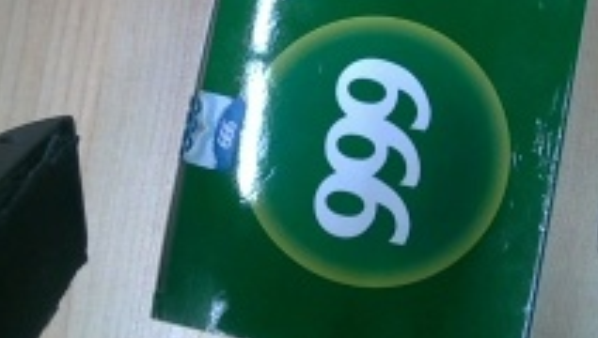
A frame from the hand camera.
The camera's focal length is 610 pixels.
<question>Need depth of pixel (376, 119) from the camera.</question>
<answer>0.125 m.</answer>
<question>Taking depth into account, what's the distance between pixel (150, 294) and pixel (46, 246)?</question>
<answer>Straight line: 0.129 m.</answer>
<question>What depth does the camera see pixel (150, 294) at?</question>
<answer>The depth is 0.207 m.</answer>
